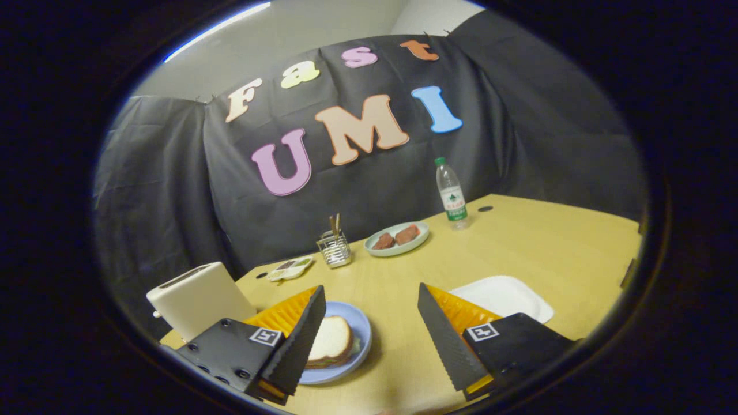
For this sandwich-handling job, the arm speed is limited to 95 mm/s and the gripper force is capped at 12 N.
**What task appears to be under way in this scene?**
The gripper appears to be engaged in preparing or handling a sandwich at a table.

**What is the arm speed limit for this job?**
The arm speed limit is 95 mm/s.

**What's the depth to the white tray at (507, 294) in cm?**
Depth: 18.6cm.

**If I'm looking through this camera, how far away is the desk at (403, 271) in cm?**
I'd say 39.9cm.

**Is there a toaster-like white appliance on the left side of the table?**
Yes, a white appliance resembling a toaster stands on the left.

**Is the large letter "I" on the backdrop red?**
No, it is blue.

